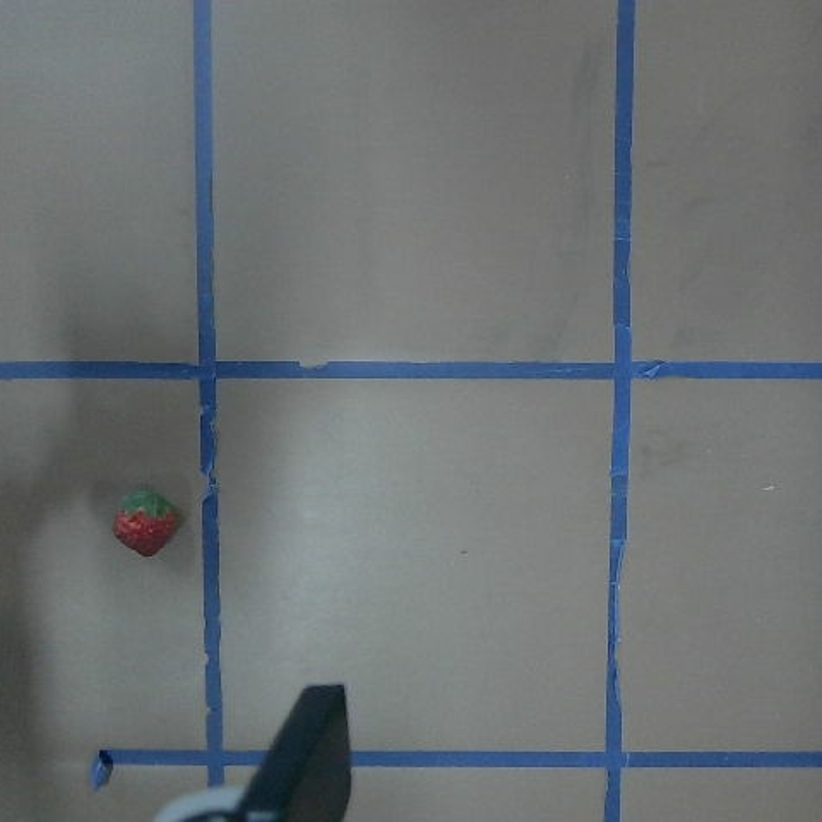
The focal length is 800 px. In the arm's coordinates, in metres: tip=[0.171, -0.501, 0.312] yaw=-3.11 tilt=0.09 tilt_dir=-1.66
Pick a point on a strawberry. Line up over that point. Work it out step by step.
Strawberry: pixel (148, 521)
Spot straight below the gripper: (546, 505)
Offset right in the image ≈ -0.223 m
Offset up in the image ≈ 0.000 m
Image right, in the arm's axes = (cos(yaw), sin(yaw)) = (cos(-3.11), sin(-3.11)) = (-1.000, -0.032)
Image up, in the arm's axes = (-sin(yaw), cos(yaw)) = (0.032, -1.000)
Move = offset right × image right + offset up × image up = -0.223 × (-1.000, -0.032) + 0.000 × (0.032, -1.000) = (0.223, 0.007) m
New position = tip + move = (0.171, -0.501) + (0.223, 0.007) = (0.394, -0.494) m
Distance to move = √(0.223² + 0.007²) = 0.223 m
Lined up to begin with (within 0.02 m)? 0.223 ≥ 0.02, so no
